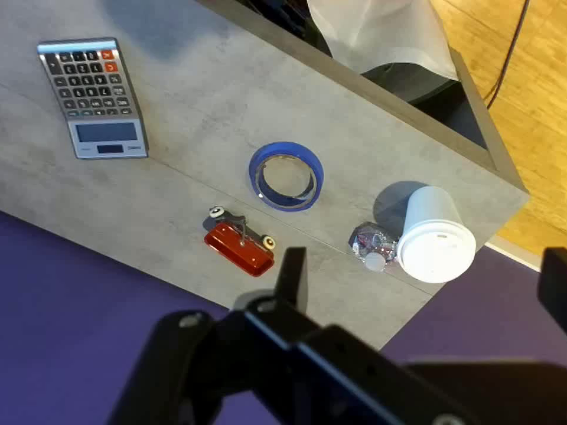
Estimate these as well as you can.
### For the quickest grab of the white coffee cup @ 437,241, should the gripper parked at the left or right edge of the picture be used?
right

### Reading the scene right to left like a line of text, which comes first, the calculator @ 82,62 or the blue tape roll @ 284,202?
the blue tape roll

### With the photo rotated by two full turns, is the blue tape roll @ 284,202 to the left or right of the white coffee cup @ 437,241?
left

